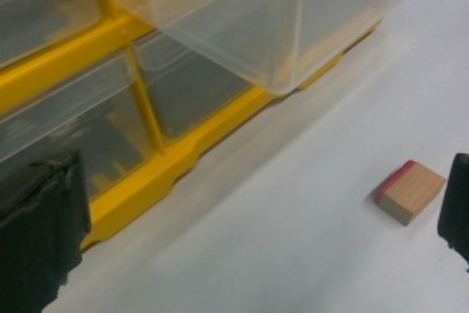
Measured across, the block comes to 26 millimeters.
Along its longest axis, the block measures 38 millimeters.
The z-distance from the camera to the block is 211 millimeters.
